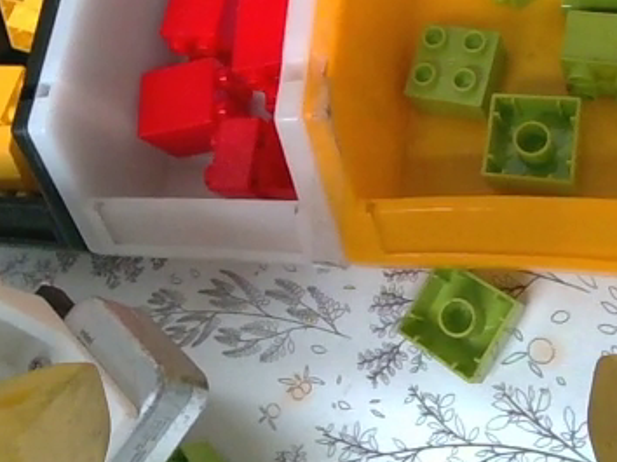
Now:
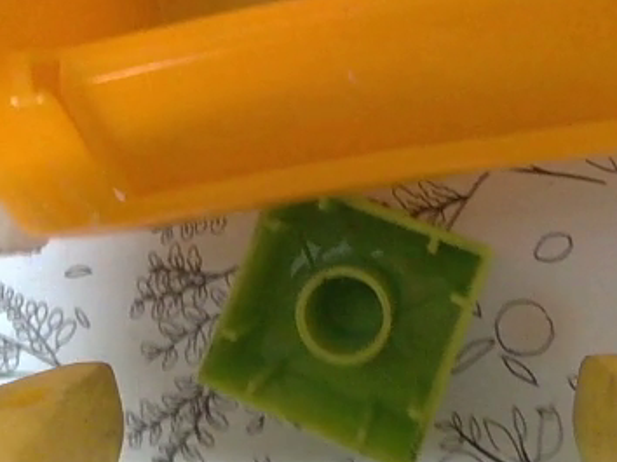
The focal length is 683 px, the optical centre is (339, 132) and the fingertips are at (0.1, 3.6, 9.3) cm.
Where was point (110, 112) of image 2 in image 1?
[387, 223]
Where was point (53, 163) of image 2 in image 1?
[363, 236]
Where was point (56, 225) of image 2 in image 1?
[356, 259]
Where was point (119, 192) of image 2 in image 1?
[383, 251]
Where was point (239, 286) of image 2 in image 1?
[419, 299]
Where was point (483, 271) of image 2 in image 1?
[516, 312]
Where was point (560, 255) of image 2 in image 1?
[563, 321]
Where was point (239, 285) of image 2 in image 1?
[419, 298]
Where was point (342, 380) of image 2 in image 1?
[453, 344]
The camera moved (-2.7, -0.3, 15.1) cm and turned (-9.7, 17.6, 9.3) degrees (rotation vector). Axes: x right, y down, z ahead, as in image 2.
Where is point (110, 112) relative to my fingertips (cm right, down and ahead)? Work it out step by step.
Same point in image 1: (387, 223)
Lens distortion: small
Without the rotation = (387, 223) rotated by (9.7, -17.6, -9.3) degrees = (180, 115)
Parallax in x = 180 - 110 = 70 px
Pixels from centre = 180 - 339 = -159 px
Depth = (focal length × move right - pixels from centre × move ahead) / parallax = (683 × (-2.7) - (-159) × 15.1) / 70 = (-1844.1 - (-2400.9)) / 70 = 556.8 / 70 = 8.0 cm
Right of the camera = (x - centre x) × depth / focal length = (110 - 339) × 8.0 / 683 = -2.7 cm
Down from the camera = (y - centre y) × depth / focal length = (112 - 132) × 8.0 / 683 = -0.2 cm
Offset = (right, down, depth) - fingertips = (-2.7, -0.2, 8.0) - (0.1, 3.6, 9.3) = (-2.8, -3.8, -1.3) cm
Would the fingertips close on that exact spot? no
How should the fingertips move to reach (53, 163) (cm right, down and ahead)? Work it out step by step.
Same point in image 1: (363, 236)
Lens distortion: small
Without the rotation = (363, 236) rotated by (9.7, -17.6, -9.3) degrees = (158, 133)
Parallax in x = 158 - 53 = 105 px
Pixels from centre = 158 - 339 = -181 px
Depth = (focal length × move right - pixels from centre × move ahead) / parallax = (683 × (-2.7) - (-181) × 15.1) / 105 = (-1844.1 - (-2733.1)) / 105 = 889 / 105 = 8.5 cm
Right of the camera = (x - centre x) × depth / focal length = (53 - 339) × 8.5 / 683 = -3.6 cm
Down from the camera = (y - centre y) × depth / focal length = (163 - 132) × 8.5 / 683 = 0.4 cm
Offset = (right, down, depth) - fingertips = (-3.6, 0.4, 8.5) - (0.1, 3.6, 9.3) = (-3.7, -3.2, -0.8) cm
Would the fingertips close on that exact spot? no
